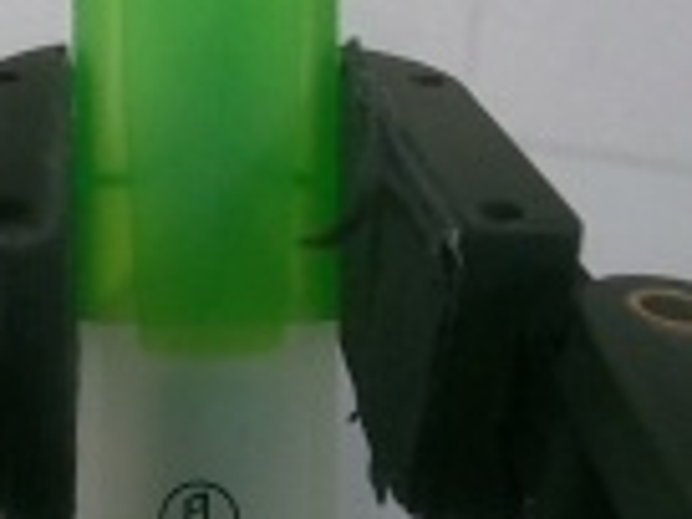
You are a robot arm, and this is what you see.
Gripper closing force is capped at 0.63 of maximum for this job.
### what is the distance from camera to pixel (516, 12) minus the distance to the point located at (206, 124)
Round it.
~7 centimeters

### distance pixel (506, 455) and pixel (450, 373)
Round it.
~1 centimeter

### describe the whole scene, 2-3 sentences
A see-through green and whitish item stands upright in the middle, with dark gripper parts beside it. The gripper pad on the right looks worn, with ragged bits along its edge. Behind it all is a plain pale surface with faint lines, and the image is a bit blurry.

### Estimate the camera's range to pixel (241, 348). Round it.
~11 centimeters

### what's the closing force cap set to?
The closing force is capped at 0.63 of maximum.

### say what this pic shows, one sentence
A close-up of a black gripper at a translucent tube-like item with a green upper part and a whitish lower part.

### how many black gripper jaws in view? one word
Two

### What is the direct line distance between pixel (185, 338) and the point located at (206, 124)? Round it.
~2 centimeters

